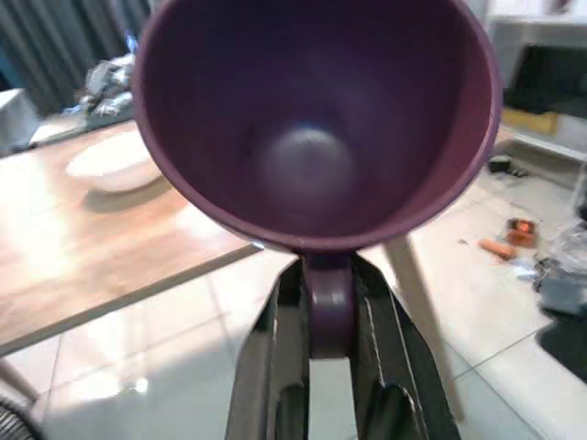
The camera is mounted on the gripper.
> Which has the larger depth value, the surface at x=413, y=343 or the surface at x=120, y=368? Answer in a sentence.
Of the surface at x=413, y=343 and the surface at x=120, y=368, the one farther from the camera is the surface at x=120, y=368.
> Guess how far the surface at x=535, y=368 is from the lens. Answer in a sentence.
From the viewpoint of this photo, the surface at x=535, y=368 is 837 mm away.
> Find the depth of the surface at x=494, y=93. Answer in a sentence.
The distance from the camera to the surface at x=494, y=93 is 76 mm.
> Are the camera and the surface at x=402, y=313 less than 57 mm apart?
No.
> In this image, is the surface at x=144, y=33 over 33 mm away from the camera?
Yes.
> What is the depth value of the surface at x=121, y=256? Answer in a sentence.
Judging by eye, the surface at x=121, y=256 is 398 mm from the camera.
